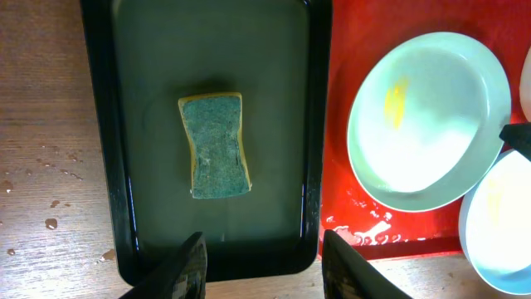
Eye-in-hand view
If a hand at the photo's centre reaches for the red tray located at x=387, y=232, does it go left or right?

right

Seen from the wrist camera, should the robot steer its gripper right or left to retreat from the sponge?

right

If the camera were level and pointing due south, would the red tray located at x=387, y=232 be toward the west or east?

west

